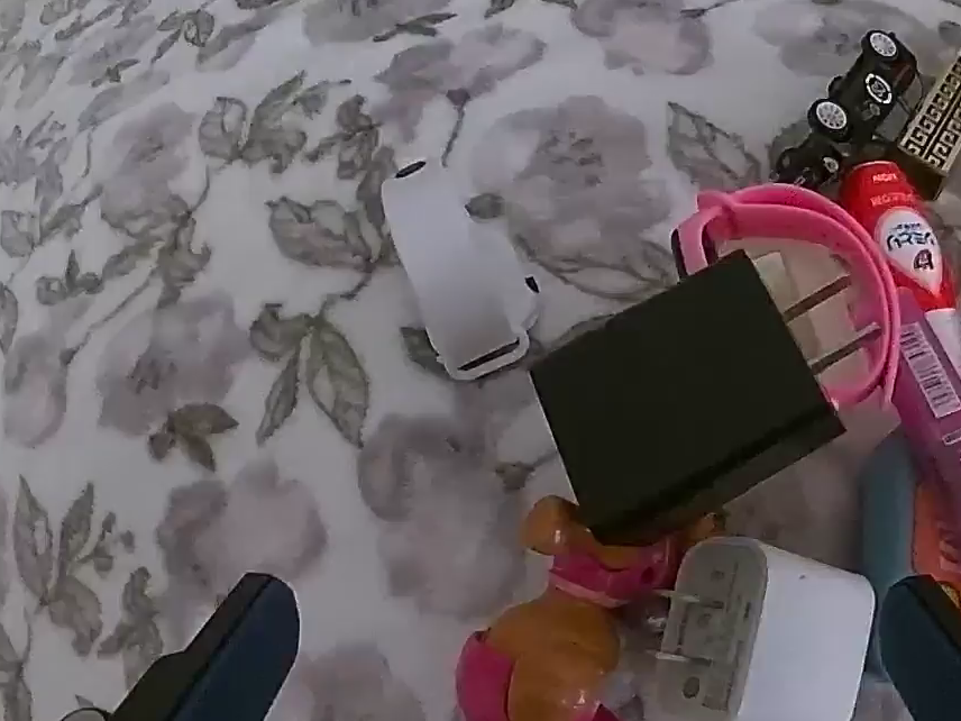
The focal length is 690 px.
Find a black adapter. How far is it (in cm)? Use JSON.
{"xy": [689, 399], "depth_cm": 12.6}
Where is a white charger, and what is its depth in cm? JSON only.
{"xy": [765, 638], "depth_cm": 12.5}
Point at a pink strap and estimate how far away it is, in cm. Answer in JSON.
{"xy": [765, 211], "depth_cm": 16.4}
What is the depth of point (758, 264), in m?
0.175
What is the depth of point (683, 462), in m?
0.124
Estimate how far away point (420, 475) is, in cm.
19.2
